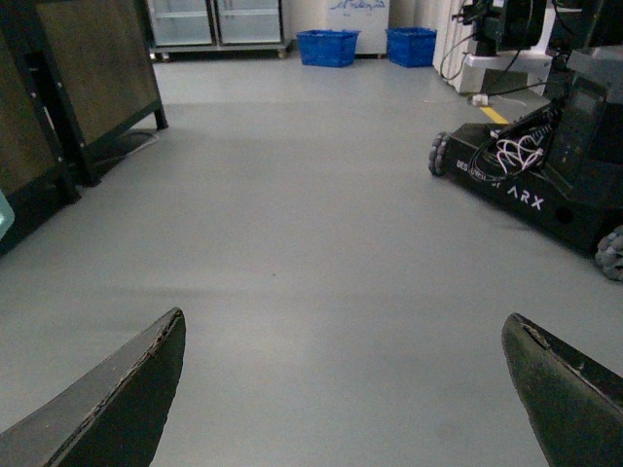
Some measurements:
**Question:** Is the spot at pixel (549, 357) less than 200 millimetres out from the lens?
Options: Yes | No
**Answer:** Yes

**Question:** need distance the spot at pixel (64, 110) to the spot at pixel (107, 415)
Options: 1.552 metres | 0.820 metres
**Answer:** 1.552 metres

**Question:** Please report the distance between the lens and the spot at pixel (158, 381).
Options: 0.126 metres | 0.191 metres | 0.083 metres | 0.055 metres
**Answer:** 0.083 metres

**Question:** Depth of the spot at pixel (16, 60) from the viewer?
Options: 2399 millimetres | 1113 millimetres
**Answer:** 1113 millimetres

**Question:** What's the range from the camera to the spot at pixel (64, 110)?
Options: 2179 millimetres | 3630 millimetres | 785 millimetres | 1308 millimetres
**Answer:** 1308 millimetres

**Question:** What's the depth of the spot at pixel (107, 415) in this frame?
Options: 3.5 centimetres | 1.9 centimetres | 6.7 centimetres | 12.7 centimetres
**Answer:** 6.7 centimetres

